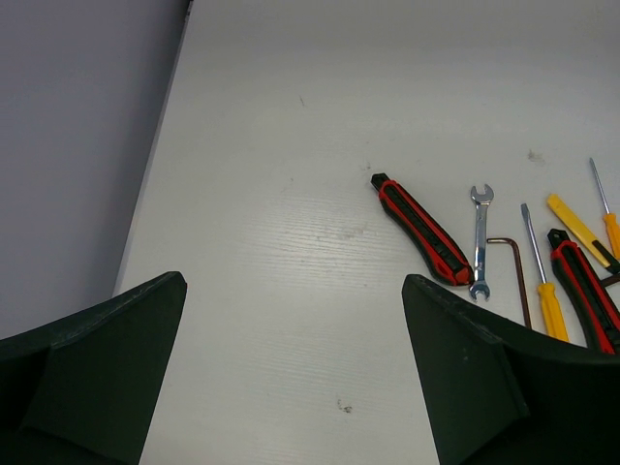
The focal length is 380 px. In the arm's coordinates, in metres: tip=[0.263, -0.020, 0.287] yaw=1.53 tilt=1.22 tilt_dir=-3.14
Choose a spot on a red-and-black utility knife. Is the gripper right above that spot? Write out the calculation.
Red-and-black utility knife: at (421, 231)
Where the gripper would land: (329, 337)
Gap right in the picture ≈ 0.103 m
Gap up in the picture ≈ 0.109 m
Picture right, in the arm's axes = (cos(yaw), sin(yaw)) = (cos(1.53), sin(1.53)) = (0.041, 0.999)
Picture up, in the arm's axes = (-sin(yaw), cos(yaw)) = (-0.999, 0.041)
Move = gap right · picture right + gap up · picture up = 0.103 · (0.041, 0.999) + 0.109 · (-0.999, 0.041) = (-0.105, 0.107) m
Target = tip + move = (0.263, -0.020) + (-0.105, 0.107) = (0.158, 0.087) m
Distance to move = √((-0.105)² + 0.107²) = 0.150 m
Lined up (within 0.02 m)? 0.150 ≥ 0.02, so no
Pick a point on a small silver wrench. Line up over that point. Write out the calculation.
Small silver wrench: at (480, 242)
Where the gripper would land: (329, 337)
Gap right in the picture ≈ 0.169 m
Gap up in the picture ≈ 0.100 m
Picture right, in the arm's axes = (cos(yaw), sin(yaw)) = (cos(1.53), sin(1.53)) = (0.041, 0.999)
Picture up, in the arm's axes = (-sin(yaw), cos(yaw)) = (-0.999, 0.041)
Move = gap right · picture right + gap up · picture up = 0.169 · (0.041, 0.999) + 0.100 · (-0.999, 0.041) = (-0.093, 0.173) m
Target = tip + move = (0.263, -0.020) + (-0.093, 0.173) = (0.170, 0.153) m
Distance to move = √((-0.093)² + 0.173²) = 0.196 m
Lined up before the move (within 0.02 m)? 0.196 ≥ 0.02, so no
